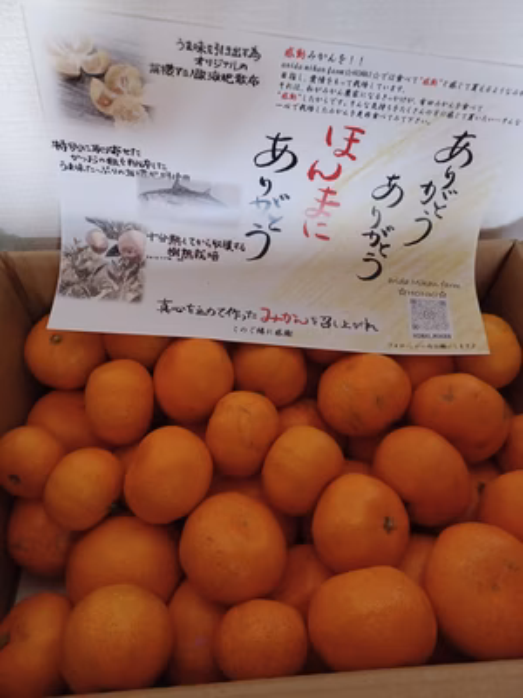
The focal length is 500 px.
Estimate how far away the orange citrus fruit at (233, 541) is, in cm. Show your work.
Endpoints: (232, 492), (232, 604)
Physical size ≈ 6.5 cm
Apparent size = 604 - 492 = 112 px
Distance from the camera = focal length · physical size / apparent size = 500 · 6.5 / 112 = 29.0 cm
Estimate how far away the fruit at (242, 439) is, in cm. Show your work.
Endpoints: (242, 391), (242, 477)
Physical size ≈ 6.0 cm
Apparent size = 477 - 391 = 86 px
Distance from the camera = focal length · physical size / apparent size = 500 · 6.0 / 86 = 34.9 cm
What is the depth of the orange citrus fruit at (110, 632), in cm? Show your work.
Endpoints: (63, 638), (173, 638)
Physical size ≈ 6.0 cm
Apparent size = 173 - 63 = 110 px
Distance from the camera = focal length · physical size / apparent size = 500 · 6.0 / 110 = 27.3 cm
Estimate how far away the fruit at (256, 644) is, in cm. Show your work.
Endpoints: (216, 639), (307, 639)
Physical size ≈ 5.2 cm
Apparent size = 307 - 216 = 91 px
Distance from the camera = focal length · physical size / apparent size = 500 · 5.2 / 91 = 28.6 cm
